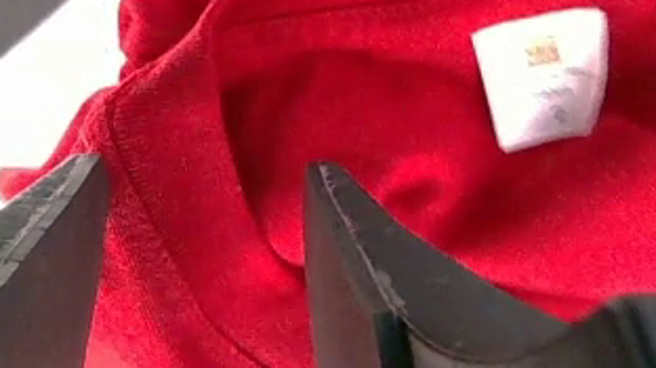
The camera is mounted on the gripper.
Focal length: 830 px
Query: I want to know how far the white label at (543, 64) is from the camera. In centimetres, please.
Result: 16.0cm
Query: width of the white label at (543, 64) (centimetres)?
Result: 2.3cm
